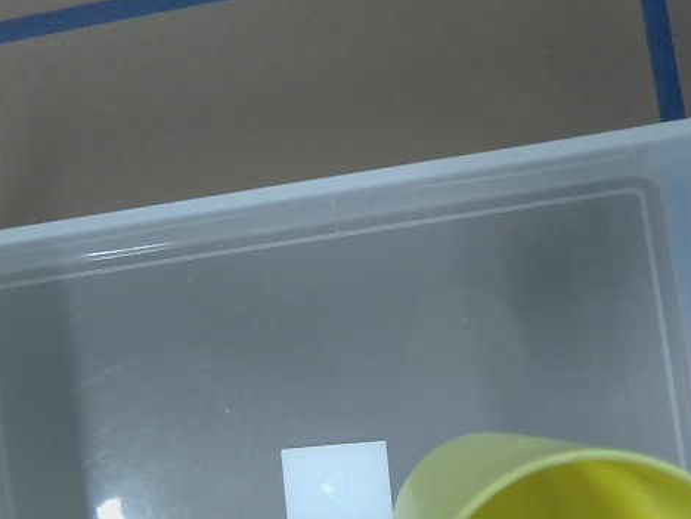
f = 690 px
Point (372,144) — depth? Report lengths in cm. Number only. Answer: 30.0
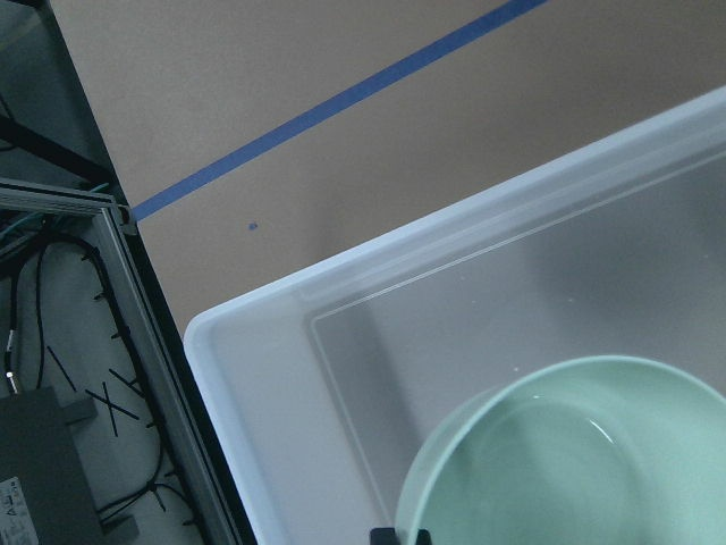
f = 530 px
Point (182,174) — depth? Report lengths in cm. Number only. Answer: 34.3
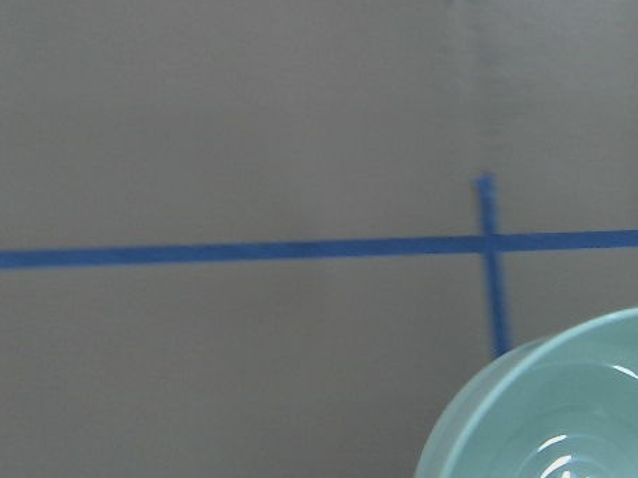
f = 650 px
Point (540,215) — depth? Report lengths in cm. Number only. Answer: 35.6
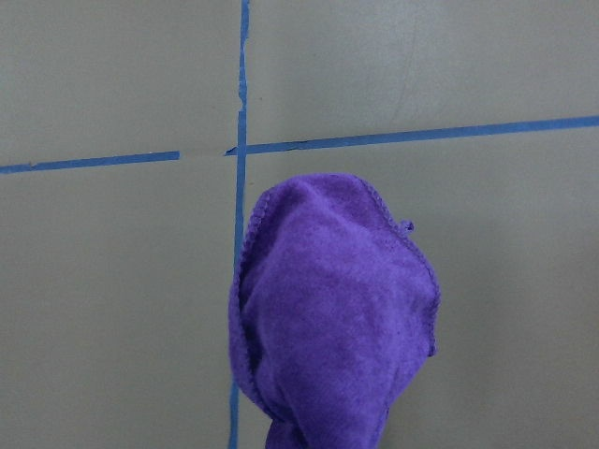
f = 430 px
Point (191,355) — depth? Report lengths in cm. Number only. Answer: 44.5
